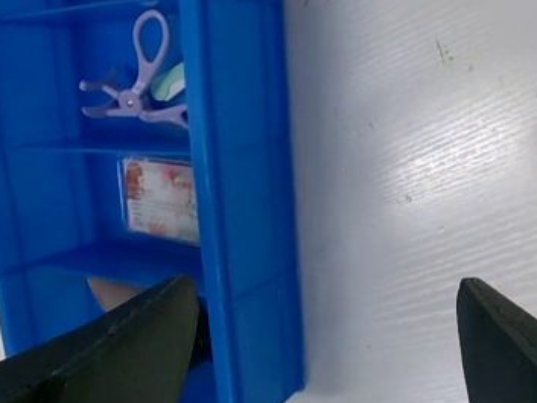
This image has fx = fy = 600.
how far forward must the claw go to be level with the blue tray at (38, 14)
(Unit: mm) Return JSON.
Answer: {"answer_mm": 253}
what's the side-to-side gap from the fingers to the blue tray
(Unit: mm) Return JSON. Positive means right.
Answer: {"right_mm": -191}
